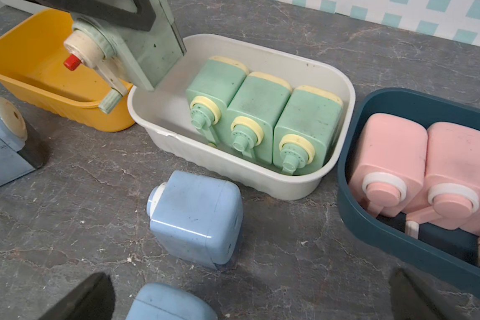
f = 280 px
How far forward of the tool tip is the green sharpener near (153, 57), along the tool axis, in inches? around 7.5 inches
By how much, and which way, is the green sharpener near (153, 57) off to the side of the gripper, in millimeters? left by 87 millimeters
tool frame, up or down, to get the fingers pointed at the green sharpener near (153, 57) up
